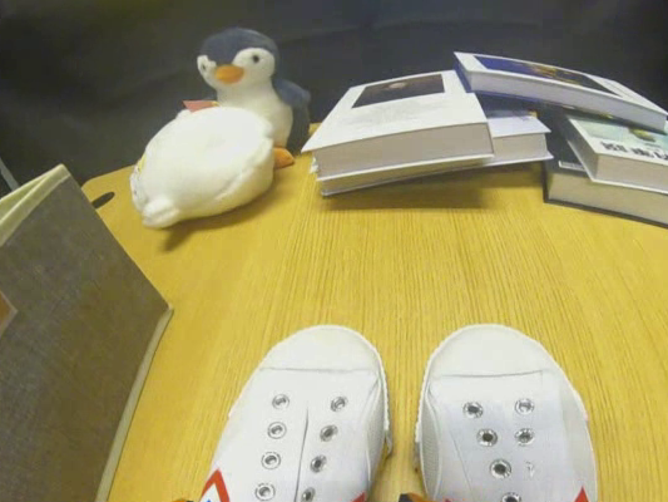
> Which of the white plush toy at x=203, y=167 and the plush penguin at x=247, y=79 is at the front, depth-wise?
The closer one is the white plush toy.
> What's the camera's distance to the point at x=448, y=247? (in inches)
It's 12.9 in away.
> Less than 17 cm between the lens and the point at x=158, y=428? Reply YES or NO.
NO.
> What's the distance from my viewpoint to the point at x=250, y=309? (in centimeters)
It's 32.5 cm away.
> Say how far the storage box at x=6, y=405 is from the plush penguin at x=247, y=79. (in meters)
~0.469 m
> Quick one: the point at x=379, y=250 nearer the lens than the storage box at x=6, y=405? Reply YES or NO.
NO.
